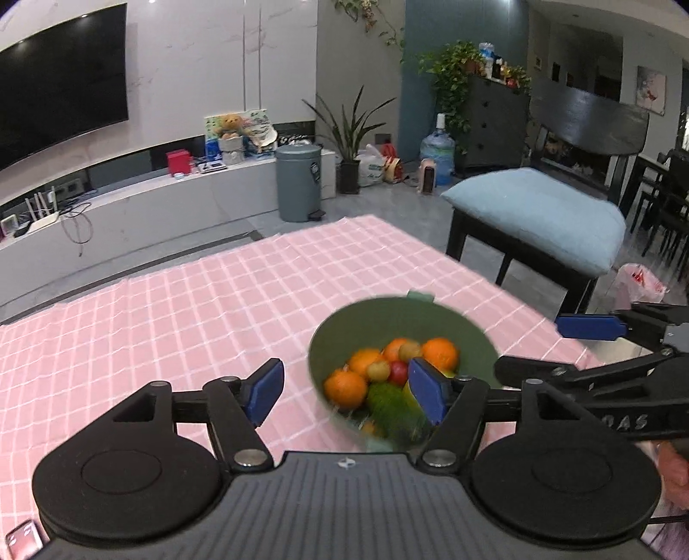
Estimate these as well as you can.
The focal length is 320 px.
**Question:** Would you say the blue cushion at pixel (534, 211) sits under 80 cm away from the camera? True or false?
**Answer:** True.

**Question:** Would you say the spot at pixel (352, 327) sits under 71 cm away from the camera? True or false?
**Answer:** True.

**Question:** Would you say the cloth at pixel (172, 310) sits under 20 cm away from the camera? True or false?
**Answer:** False.

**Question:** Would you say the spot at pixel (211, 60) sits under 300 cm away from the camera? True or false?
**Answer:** True.

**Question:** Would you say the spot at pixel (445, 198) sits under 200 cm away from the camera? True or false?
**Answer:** True.

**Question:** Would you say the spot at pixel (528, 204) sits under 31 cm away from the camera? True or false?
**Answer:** False.

